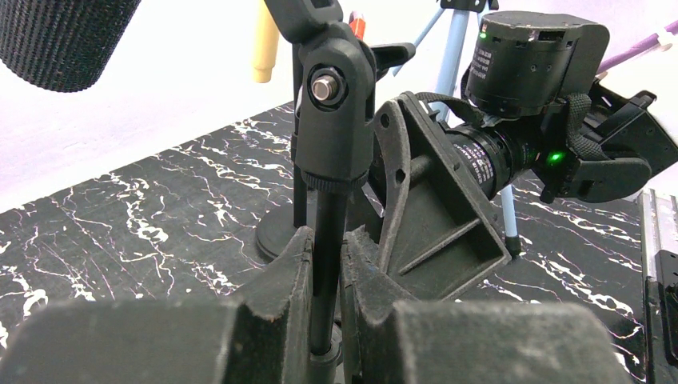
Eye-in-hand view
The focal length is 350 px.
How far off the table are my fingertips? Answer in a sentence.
I'd estimate 208mm.

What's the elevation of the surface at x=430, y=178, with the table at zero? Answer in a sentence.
Its height is 215mm.

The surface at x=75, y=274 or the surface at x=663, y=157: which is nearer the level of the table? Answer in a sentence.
It's the surface at x=75, y=274.

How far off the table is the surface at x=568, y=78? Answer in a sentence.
Its height is 256mm.

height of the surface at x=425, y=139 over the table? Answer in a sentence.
Its height is 234mm.

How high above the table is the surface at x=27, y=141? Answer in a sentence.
Its height is 69mm.

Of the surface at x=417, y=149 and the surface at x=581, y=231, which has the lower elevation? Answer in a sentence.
It's the surface at x=581, y=231.

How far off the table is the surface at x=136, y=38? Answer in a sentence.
It's 175mm up.

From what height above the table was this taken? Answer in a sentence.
The camera is at 310mm.

